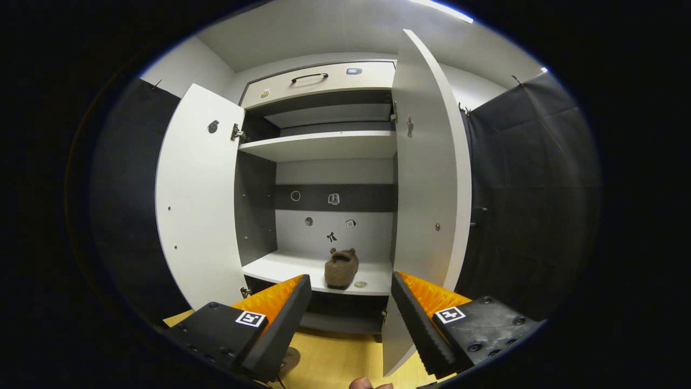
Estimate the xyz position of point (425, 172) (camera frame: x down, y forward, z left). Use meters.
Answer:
(-0.039, 0.202, -0.101)

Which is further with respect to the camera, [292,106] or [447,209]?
[292,106]

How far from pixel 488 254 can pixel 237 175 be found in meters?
1.317

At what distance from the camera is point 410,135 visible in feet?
0.849

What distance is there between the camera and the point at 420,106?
0.189 metres

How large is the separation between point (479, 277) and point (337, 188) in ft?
3.575

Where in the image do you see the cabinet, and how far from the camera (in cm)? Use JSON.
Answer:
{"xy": [324, 162], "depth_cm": 69.5}

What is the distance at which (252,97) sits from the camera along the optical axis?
401 millimetres

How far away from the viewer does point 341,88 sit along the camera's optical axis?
14.76 inches

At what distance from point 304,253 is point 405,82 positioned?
73.8 centimetres

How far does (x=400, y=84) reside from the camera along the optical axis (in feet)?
0.879

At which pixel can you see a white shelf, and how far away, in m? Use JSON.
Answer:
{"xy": [280, 267], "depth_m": 0.522}

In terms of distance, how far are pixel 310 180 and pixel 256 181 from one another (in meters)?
0.224

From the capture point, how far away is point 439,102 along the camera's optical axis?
0.429ft

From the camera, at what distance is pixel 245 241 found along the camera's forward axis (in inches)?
19.59

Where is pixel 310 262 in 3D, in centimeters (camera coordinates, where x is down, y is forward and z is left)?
(26.8, 59.7, 13.6)

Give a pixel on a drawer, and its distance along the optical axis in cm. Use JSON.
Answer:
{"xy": [318, 81], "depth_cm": 38.2}

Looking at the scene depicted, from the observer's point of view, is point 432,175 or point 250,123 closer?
point 432,175

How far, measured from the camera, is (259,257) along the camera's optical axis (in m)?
0.571

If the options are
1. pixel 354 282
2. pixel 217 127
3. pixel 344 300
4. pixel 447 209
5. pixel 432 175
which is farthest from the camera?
pixel 344 300
